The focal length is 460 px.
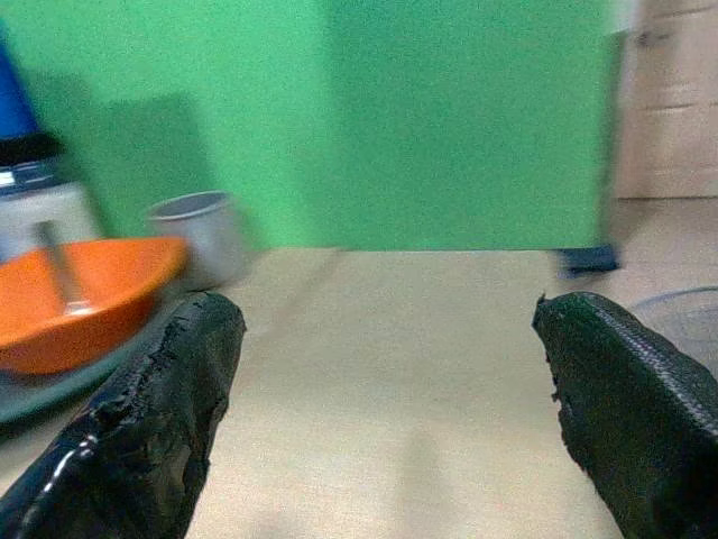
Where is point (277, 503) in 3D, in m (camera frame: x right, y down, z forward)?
(-0.040, 0.116, 0.221)

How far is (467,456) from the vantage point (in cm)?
23.3

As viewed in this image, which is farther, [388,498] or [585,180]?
[585,180]

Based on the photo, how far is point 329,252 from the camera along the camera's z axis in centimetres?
50.6

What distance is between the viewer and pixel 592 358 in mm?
80

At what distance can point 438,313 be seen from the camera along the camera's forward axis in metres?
0.365

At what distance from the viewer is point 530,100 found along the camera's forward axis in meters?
0.387

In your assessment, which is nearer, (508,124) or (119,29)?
(508,124)

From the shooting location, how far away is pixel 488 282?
15.73 inches

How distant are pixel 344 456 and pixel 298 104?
1.120 ft

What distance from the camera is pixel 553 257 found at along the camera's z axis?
428mm

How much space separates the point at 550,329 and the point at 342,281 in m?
0.349

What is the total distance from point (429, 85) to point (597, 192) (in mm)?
178

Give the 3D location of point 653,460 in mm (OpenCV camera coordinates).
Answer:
(42, 28, 65)

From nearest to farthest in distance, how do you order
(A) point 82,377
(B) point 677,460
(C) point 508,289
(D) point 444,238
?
(B) point 677,460
(A) point 82,377
(C) point 508,289
(D) point 444,238

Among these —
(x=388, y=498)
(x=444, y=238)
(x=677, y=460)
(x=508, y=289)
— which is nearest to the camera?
(x=677, y=460)

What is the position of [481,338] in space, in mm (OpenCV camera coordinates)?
(88, 53, 326)

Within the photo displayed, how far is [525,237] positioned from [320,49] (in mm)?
265

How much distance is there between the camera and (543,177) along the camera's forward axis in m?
0.411

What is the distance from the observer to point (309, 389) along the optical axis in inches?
11.71

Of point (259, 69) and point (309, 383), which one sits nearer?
point (309, 383)

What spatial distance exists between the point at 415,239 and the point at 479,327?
0.532 feet

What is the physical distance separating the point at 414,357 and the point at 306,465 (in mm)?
109
